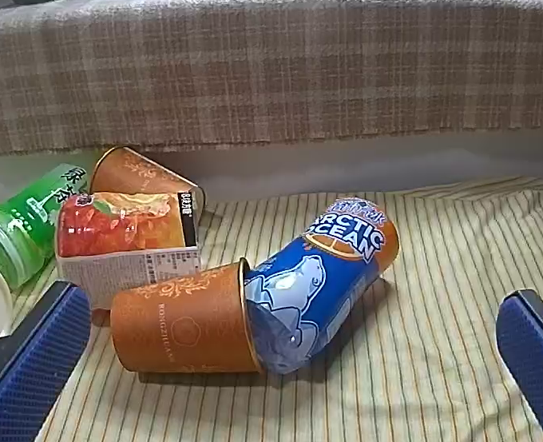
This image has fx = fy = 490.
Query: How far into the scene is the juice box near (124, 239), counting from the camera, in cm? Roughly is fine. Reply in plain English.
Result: Looks like 30 cm.
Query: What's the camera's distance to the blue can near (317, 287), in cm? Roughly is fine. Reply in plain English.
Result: The camera is 27 cm from the blue can near (317, 287).
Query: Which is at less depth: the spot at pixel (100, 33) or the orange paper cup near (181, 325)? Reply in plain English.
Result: I'd say the orange paper cup near (181, 325).
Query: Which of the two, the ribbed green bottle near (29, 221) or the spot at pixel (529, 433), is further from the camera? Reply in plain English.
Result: The ribbed green bottle near (29, 221) lies farther out.
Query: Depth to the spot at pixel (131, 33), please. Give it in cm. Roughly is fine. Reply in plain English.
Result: 37 cm or so.
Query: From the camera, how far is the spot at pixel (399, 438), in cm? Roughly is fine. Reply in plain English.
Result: The camera is 25 cm from the spot at pixel (399, 438).
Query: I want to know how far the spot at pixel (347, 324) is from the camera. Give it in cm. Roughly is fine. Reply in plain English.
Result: I'd estimate 33 cm.
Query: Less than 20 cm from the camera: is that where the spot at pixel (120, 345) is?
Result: No
